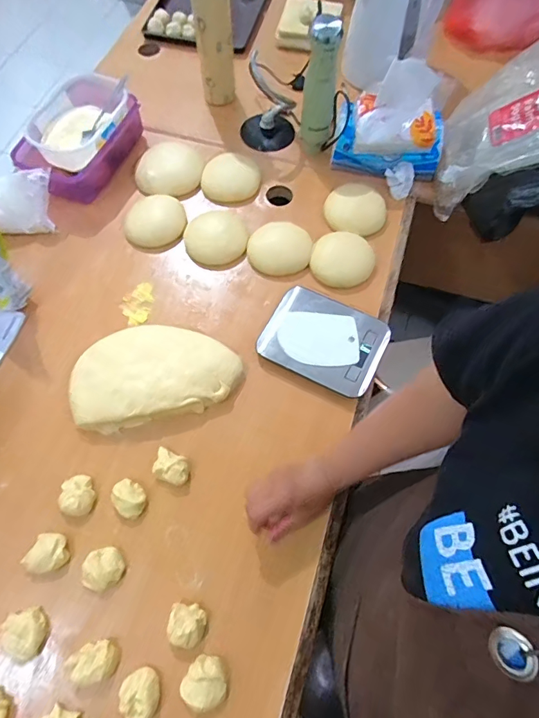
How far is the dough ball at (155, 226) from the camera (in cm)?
74.4
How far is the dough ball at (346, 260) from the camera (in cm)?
71.0
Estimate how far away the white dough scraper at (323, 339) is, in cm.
64.2
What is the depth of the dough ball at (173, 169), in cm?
78.6
